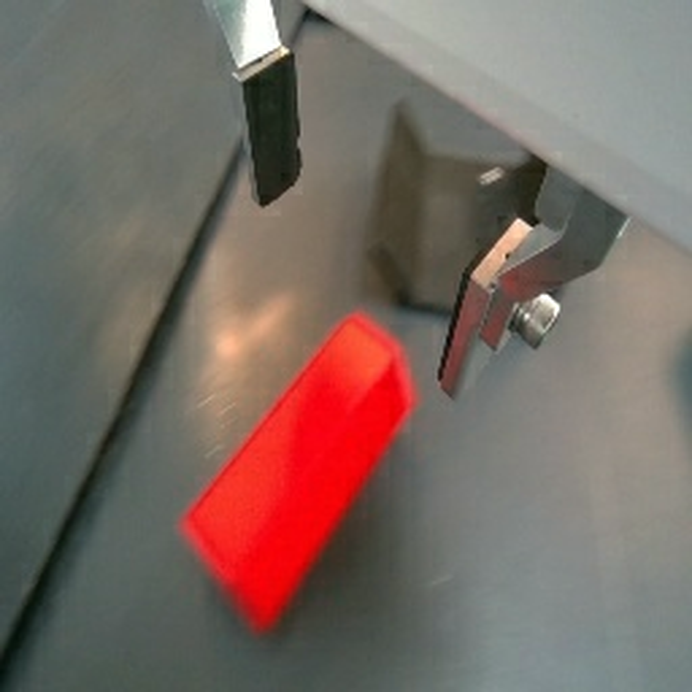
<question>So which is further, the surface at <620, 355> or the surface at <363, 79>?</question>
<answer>The surface at <363, 79> lies farther out.</answer>
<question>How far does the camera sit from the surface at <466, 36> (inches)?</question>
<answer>2.7 in, roughly.</answer>
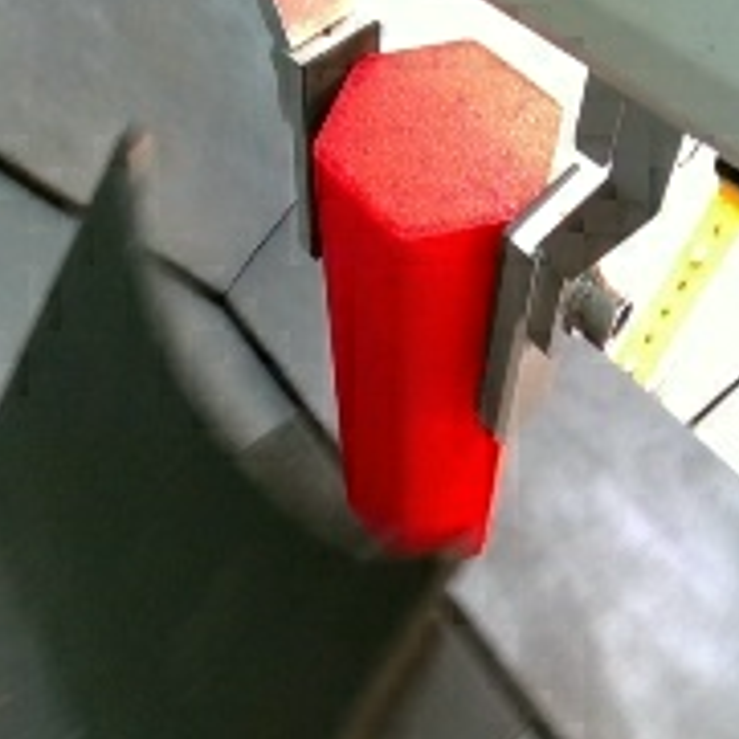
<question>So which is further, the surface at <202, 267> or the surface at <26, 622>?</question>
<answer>The surface at <202, 267> lies farther out.</answer>
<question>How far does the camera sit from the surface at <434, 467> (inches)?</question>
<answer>6.0 in, roughly.</answer>
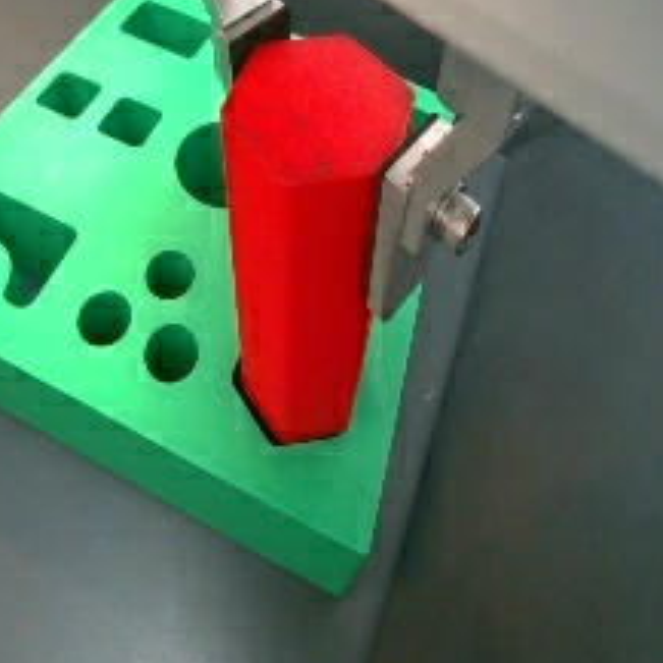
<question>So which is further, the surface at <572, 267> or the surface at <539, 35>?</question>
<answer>The surface at <572, 267> lies farther out.</answer>
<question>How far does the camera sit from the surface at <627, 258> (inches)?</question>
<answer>9.4 in, roughly.</answer>
